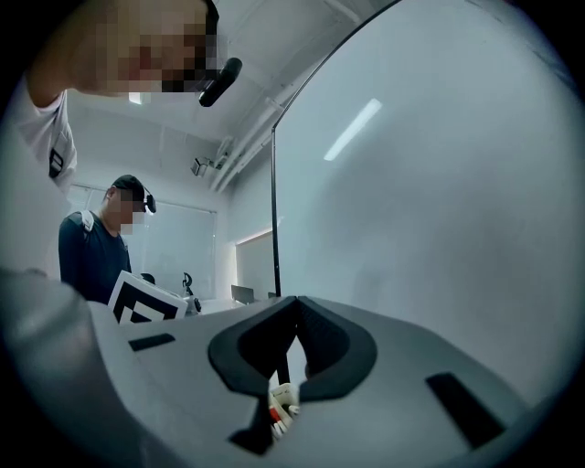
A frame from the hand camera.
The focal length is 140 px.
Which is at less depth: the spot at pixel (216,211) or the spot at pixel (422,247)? spot at pixel (422,247)
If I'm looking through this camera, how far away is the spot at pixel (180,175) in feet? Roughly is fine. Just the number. 7
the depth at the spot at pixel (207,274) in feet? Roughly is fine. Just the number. 7
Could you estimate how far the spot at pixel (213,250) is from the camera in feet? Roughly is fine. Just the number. 8
